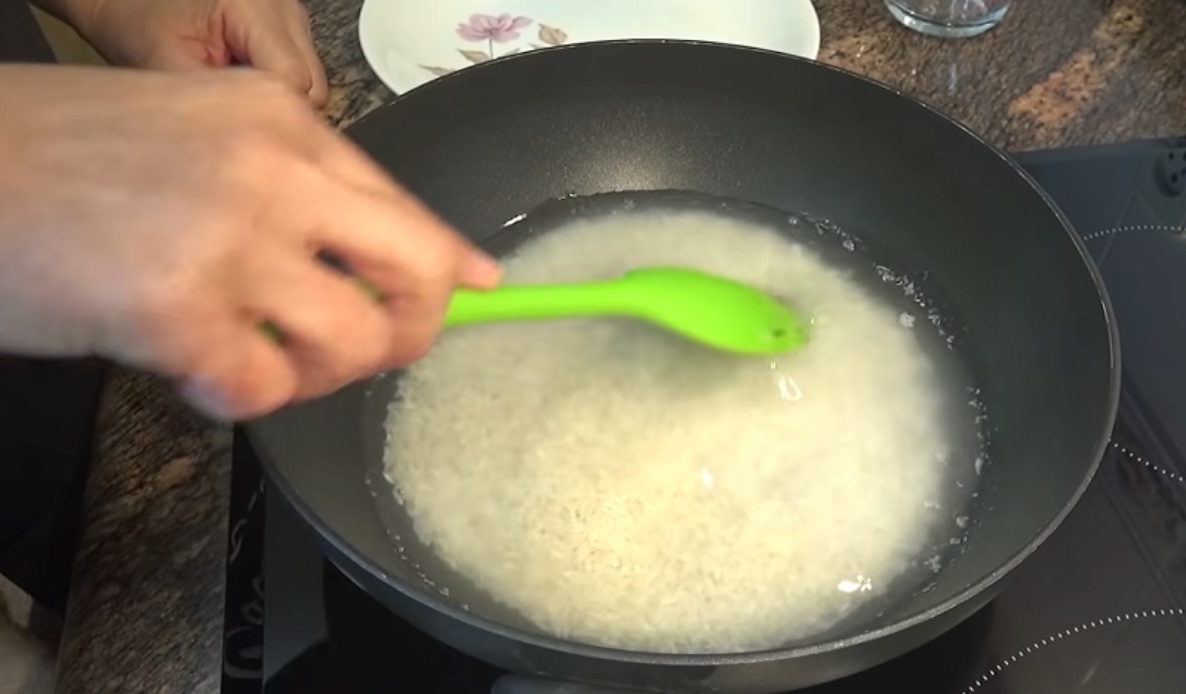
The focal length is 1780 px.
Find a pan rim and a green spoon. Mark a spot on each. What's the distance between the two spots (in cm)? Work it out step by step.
Pan rim: pixel (787, 650), depth ≈ 53.0 cm
Green spoon: pixel (648, 303), depth ≈ 65.5 cm
Gap in the image plane ≈ 11.3 cm
Depth gap = 65.5 - 53.0 = 12.5 cm
Total distance = sqrt(gap in the image plane^2 + depth gap^2) = sqrt(11.3^2 + 12.5^2) = 16.9 cm
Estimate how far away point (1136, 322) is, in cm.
71.8
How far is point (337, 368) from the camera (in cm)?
51.3
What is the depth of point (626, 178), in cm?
77.5
